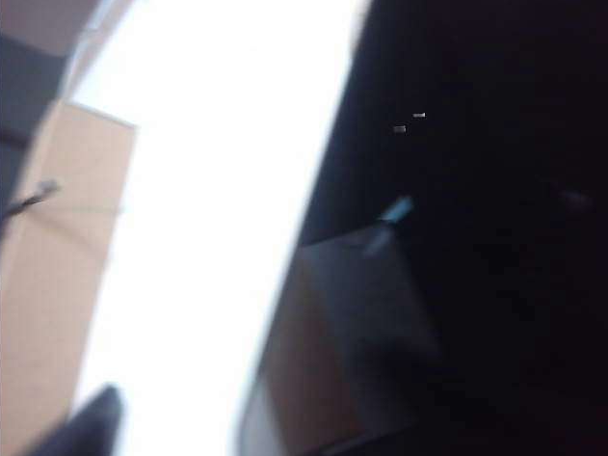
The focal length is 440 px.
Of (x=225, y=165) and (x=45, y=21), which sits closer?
(x=225, y=165)

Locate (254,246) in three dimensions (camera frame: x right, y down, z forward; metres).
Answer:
(-0.021, 0.008, 0.187)

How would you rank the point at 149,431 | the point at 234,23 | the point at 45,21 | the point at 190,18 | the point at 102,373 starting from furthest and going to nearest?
the point at 45,21, the point at 190,18, the point at 102,373, the point at 234,23, the point at 149,431

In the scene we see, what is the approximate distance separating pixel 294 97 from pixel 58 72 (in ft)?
2.899

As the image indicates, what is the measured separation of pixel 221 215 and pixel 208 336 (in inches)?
2.30

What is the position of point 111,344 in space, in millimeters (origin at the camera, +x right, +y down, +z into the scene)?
(-127, 77, 291)

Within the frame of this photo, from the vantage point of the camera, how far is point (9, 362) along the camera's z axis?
29.2 cm

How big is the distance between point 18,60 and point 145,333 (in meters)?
0.818

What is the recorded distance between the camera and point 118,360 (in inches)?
10.84

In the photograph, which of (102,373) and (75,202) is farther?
(75,202)

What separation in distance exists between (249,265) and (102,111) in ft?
1.276

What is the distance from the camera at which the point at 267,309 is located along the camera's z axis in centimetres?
16.9

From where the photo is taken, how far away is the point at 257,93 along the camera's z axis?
218 mm

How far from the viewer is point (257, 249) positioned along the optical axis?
185 mm

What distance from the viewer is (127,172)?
360 millimetres

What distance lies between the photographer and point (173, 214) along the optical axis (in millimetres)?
263

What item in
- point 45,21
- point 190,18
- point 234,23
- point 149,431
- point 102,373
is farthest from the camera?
point 45,21

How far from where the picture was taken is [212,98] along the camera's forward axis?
262 millimetres

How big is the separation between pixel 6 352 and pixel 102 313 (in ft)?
0.202

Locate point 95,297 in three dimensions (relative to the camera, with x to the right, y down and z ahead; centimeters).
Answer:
(-15.7, 5.2, 33.4)

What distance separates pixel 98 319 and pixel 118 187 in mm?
106

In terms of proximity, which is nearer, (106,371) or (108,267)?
(106,371)

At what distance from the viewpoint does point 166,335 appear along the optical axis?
0.231 m
